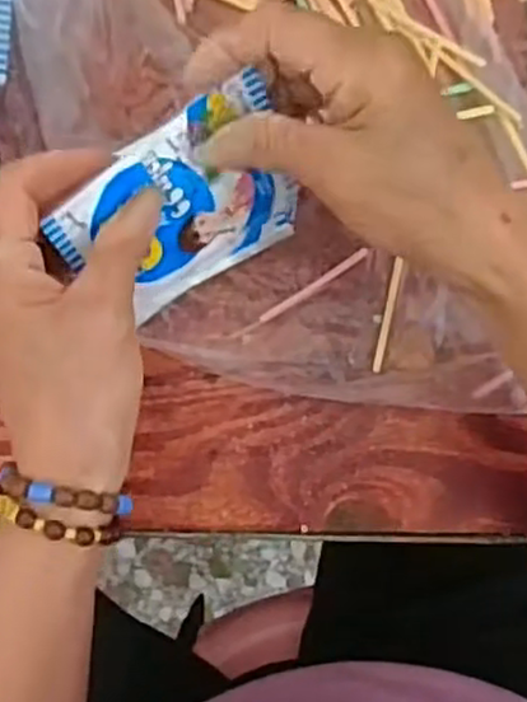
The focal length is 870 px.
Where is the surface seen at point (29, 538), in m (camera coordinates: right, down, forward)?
(-0.089, 0.071, 0.322)

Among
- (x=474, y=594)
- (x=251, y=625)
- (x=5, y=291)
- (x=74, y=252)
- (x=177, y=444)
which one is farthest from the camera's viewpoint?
(x=251, y=625)

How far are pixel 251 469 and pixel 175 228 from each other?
0.12 m

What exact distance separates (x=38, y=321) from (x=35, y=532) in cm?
7.9

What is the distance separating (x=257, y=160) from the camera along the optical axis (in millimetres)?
356

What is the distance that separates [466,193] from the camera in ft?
1.09

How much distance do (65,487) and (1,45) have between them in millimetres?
215

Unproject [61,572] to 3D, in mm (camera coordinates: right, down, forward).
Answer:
(-77, 85, 323)

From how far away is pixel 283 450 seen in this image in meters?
0.43

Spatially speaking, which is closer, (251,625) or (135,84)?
(135,84)

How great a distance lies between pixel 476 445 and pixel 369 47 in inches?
7.84

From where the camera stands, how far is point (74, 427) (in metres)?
0.32

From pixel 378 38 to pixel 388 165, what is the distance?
0.140 feet

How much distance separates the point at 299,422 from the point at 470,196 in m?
0.15

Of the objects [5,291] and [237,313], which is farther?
[237,313]

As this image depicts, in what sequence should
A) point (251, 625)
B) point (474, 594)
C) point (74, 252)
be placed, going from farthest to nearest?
point (251, 625) → point (474, 594) → point (74, 252)

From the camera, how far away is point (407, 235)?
336 millimetres

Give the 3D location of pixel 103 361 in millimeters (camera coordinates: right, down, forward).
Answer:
(-60, 5, 325)

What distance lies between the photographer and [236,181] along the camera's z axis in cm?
38.0

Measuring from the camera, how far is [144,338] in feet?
1.39

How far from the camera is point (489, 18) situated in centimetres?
44.9

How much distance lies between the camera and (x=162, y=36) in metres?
0.43

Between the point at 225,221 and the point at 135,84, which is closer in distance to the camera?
the point at 225,221
